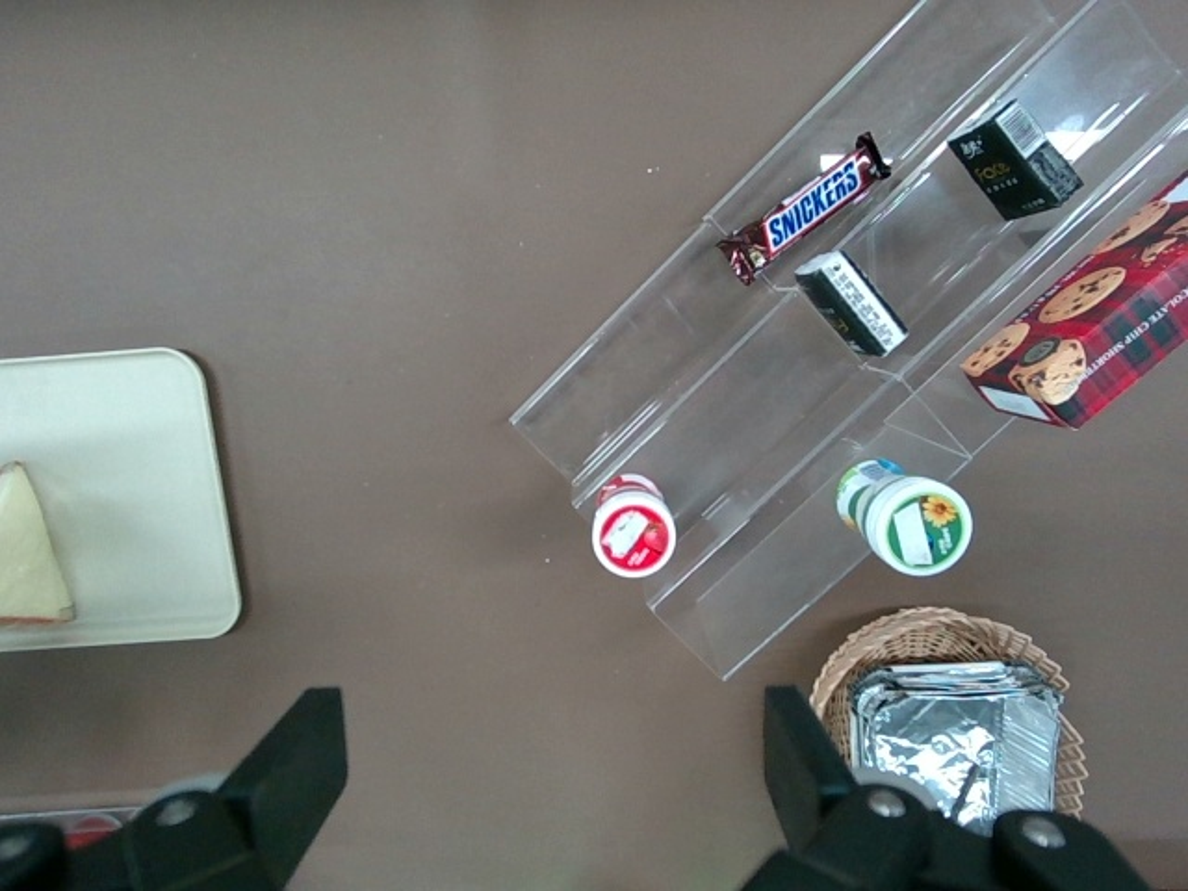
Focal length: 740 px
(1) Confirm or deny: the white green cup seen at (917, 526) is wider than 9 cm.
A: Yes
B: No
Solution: B
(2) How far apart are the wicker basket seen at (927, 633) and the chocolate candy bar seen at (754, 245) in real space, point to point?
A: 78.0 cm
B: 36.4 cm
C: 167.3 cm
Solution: B
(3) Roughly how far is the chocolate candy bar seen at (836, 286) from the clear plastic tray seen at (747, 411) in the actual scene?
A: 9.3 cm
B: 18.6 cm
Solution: B
